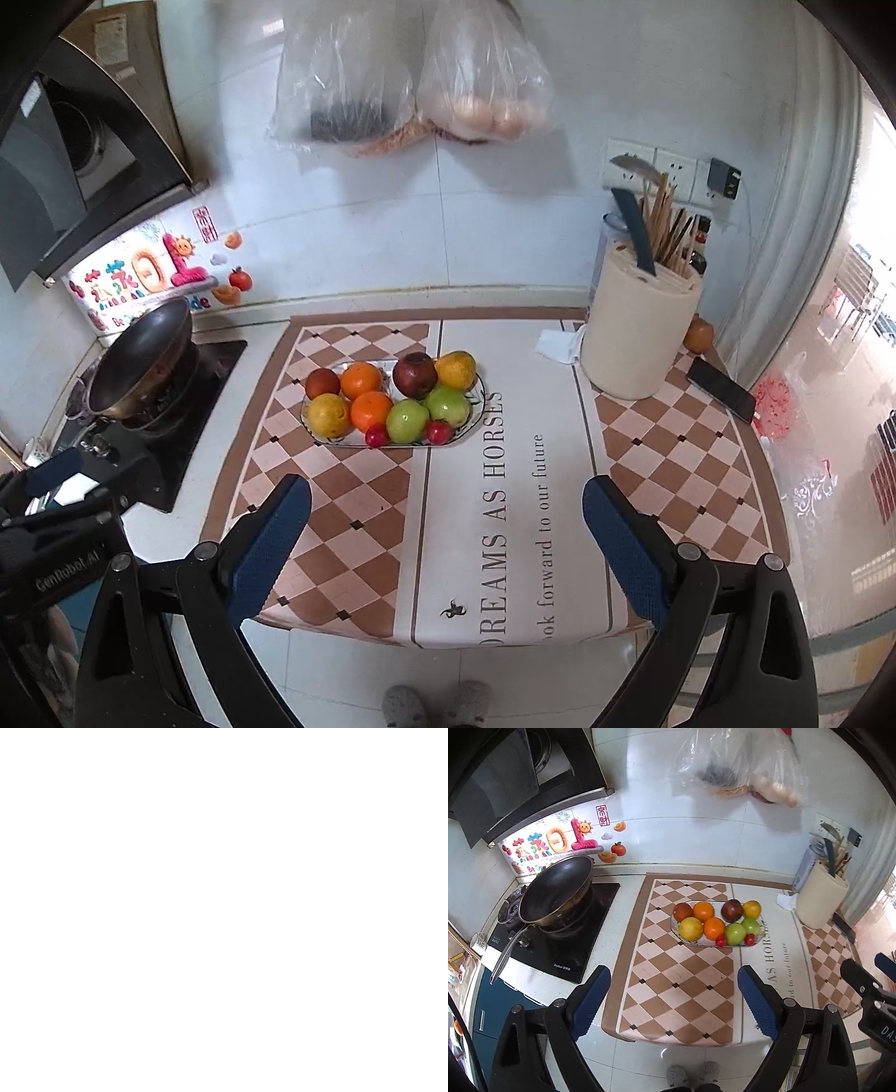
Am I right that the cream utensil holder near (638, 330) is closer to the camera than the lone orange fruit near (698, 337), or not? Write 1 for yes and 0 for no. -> 1
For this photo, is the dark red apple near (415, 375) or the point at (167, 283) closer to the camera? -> The dark red apple near (415, 375).
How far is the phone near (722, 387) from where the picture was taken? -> 18.6 inches.
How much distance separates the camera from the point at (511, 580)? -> 13.5 inches.
